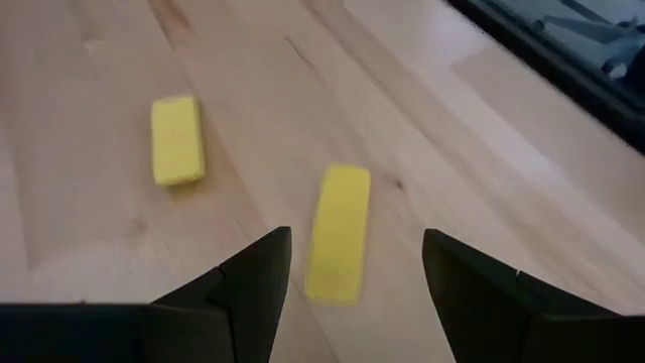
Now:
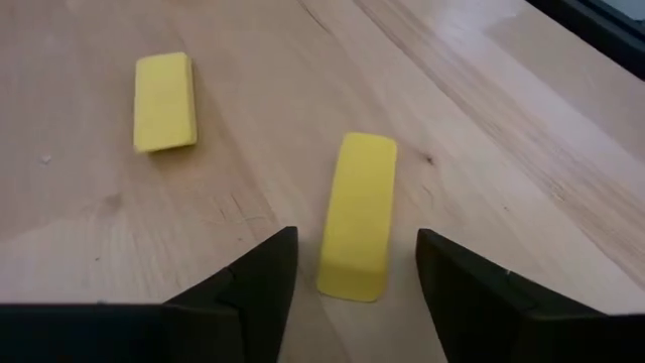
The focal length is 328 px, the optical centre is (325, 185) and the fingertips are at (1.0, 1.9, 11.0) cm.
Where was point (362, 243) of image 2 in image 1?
[340, 257]
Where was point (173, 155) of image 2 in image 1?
[186, 188]
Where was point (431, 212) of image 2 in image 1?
[400, 229]
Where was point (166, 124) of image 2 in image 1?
[180, 162]
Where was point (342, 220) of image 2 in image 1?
[325, 236]
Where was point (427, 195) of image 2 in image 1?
[397, 215]
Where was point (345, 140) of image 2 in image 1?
[328, 171]
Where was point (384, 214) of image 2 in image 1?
[360, 230]
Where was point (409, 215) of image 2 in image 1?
[381, 231]
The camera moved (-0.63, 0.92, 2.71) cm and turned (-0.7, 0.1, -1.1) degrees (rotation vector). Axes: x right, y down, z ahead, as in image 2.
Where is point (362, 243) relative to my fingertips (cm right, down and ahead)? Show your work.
Match in image 1: (340, 257)
Lens distortion: small
With the camera's turn undone = (340, 257) rotated by (0.7, -0.1, 1.1) degrees = (338, 253)
Parallax in x = 338 − 362 = -24 px
Pixels from centre = 338 − 325 = 13 px
Depth = (focal length × move right − pixels from centre × move ahead) ÷ parallax = (328 × (-0.63) − 13 × 2.71) ÷ (-24) = (-206.64 − 35.23) ÷ (-24) = -241.87 ÷ (-24) = 10.1 cm
Right of the camera = (x − centre x) × depth ÷ focal length = (362 − 325) × 10.1 ÷ 328 = 1.1 cm
Down from the camera = (y − centre y) × depth ÷ focal length = (243 − 185) × 10.1 ÷ 328 = 1.8 cm
Offset = (right, down, depth) − fingertips = (1.1, 1.8, 10.1) − (1.0, 1.9, 11.0) = (0.1, -0.1, -0.9) cm
Is that point where the fingertips would close? yes
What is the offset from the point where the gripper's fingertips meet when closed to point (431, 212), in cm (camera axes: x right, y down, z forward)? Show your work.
Match in image 1: (400, 229)
Lens distortion: small
With the camera's turn undone = (400, 229) rotated by (0.7, -0.1, 1.1) degrees = (398, 226)
Parallax in x = 398 − 431 = -33 px
Pixels from centre = 398 − 325 = 73 px
Depth = (focal length × move right − pixels from centre × move ahead) ÷ parallax = (328 × (-0.63) − 73 × 2.71) ÷ (-33) = (-206.64 − 197.83) ÷ (-33) = -404.47 ÷ (-33) = 12.3 cm
Right of the camera = (x − centre x) × depth ÷ focal length = (431 − 325) × 12.3 ÷ 328 = 4.0 cm
Down from the camera = (y − centre y) × depth ÷ focal length = (212 − 185) × 12.3 ÷ 328 = 1.0 cm
Offset = (right, down, depth) − fingertips = (4.0, 1.0, 12.3) − (1.0, 1.9, 11.0) = (3.0, -0.9, 1.3) cm
Is that point where the fingertips would close? no
